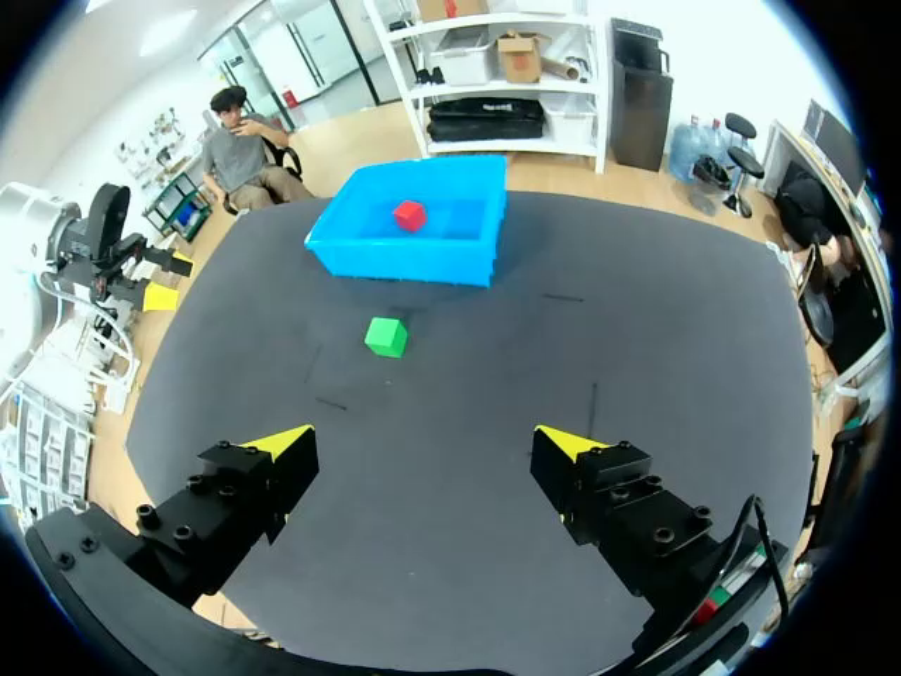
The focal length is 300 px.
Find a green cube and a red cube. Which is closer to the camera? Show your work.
Green cube: pixel (386, 337), depth ~ 29.2 cm
Red cube: pixel (411, 211), depth ~ 37.1 cm
Comparison: 29.2 < 37.1
Answer: green cube
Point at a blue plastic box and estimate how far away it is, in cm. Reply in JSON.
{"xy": [439, 254], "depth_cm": 29.0}
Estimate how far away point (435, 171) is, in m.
0.369
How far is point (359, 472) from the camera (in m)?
0.258
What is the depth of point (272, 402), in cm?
32.2
